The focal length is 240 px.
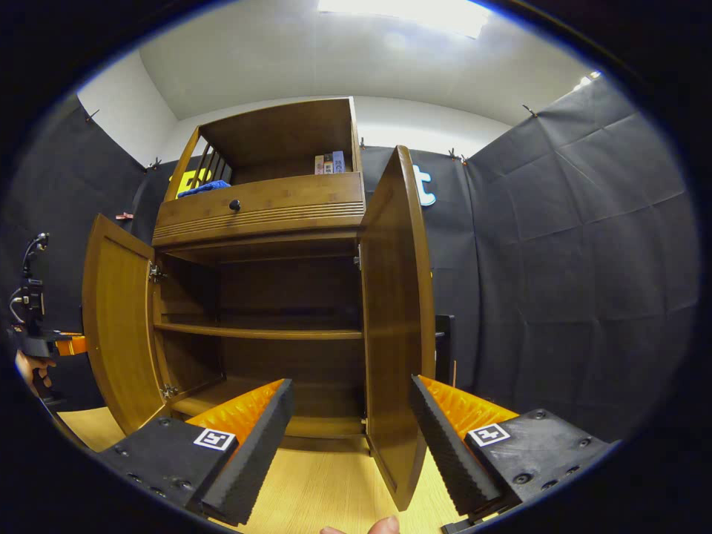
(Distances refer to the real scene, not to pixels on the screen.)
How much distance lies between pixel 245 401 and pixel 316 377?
0.736 m

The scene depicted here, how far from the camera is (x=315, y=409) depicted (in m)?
0.549

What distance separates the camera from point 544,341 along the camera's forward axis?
643 millimetres

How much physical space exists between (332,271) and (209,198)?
1.523 feet

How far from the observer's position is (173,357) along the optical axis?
47.1cm

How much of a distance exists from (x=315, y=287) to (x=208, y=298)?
0.379 metres

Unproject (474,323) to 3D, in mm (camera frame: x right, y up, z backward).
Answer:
(578, -308, -1020)

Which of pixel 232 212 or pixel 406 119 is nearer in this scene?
pixel 232 212

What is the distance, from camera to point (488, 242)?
1.037 metres

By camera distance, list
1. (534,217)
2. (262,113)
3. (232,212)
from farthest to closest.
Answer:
(534,217)
(262,113)
(232,212)

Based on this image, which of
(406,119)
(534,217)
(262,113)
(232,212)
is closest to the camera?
(232,212)

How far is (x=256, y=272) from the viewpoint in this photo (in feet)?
2.524

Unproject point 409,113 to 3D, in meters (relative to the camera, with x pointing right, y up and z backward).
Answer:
(0.497, 1.588, -1.701)

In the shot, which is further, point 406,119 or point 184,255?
point 406,119

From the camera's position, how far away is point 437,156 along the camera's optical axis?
1.251 meters

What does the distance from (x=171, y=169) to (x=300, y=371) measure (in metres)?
1.428

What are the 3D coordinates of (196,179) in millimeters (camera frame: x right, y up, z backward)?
(-560, 356, -645)

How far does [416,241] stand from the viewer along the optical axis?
177mm

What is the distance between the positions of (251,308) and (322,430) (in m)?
0.505

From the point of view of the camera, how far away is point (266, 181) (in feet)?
1.610

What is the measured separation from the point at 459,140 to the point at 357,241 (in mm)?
1837

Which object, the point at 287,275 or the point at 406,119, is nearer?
the point at 287,275

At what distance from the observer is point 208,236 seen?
17.78 inches
